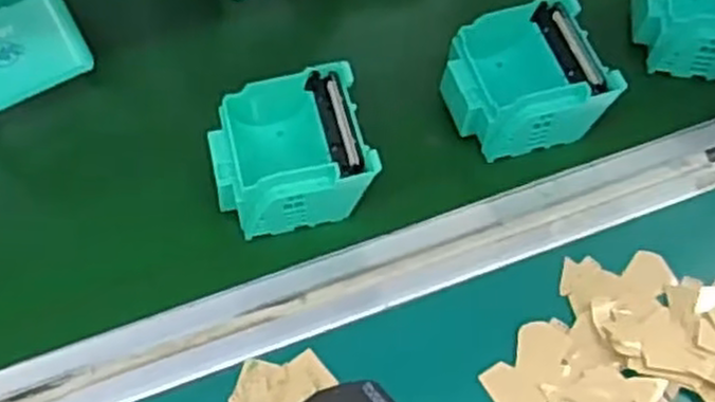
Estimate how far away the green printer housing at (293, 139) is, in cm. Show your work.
Edges: (218, 202), (379, 157)
True size ≈ 8.7 cm
Apparent size = √((379 − 218)² + (202 − 157)²) = 167 px
Focal length ≈ 800 px
Distance from the camera = focal length × true size / apparent size = 800 × 8.7 / 167 = 41.7 cm
